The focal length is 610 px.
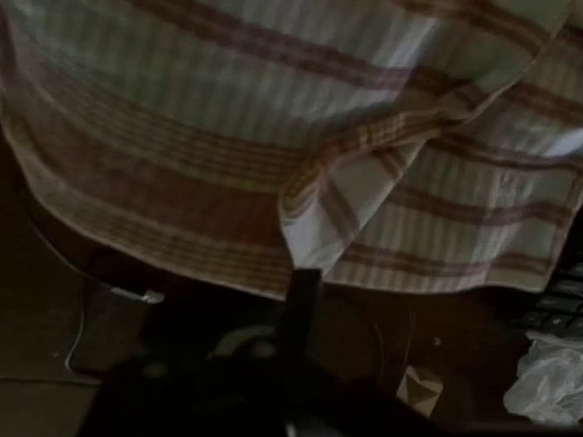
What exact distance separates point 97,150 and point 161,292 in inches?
7.65

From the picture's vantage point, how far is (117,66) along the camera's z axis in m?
0.188

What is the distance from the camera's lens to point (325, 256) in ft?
0.717

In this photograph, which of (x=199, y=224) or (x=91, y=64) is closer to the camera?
(x=91, y=64)

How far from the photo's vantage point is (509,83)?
0.196 metres

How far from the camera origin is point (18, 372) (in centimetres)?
43.0

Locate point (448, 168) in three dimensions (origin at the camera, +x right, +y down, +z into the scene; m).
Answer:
(0.061, -0.019, 0.231)

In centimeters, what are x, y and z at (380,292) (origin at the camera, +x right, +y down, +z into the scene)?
(6.2, 5.1, 41.3)

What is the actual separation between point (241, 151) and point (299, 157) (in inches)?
0.77

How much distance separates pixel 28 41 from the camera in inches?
7.82

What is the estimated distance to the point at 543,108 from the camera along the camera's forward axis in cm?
21.2

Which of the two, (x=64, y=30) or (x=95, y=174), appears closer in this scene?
(x=64, y=30)

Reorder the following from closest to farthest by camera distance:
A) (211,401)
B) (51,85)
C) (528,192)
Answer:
(211,401) → (51,85) → (528,192)

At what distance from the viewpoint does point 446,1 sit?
18.6 cm

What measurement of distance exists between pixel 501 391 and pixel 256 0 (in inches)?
17.48

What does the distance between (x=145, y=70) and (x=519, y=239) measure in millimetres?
172

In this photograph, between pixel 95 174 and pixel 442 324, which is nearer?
pixel 95 174

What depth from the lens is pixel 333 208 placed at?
0.212 m

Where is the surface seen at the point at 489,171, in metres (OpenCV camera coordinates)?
(0.078, -0.018, 0.230)

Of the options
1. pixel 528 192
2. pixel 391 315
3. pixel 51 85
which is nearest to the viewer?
pixel 51 85

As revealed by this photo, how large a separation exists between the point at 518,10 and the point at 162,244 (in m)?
0.144

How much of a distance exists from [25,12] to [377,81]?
0.350 ft

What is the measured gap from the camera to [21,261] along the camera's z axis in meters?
0.363
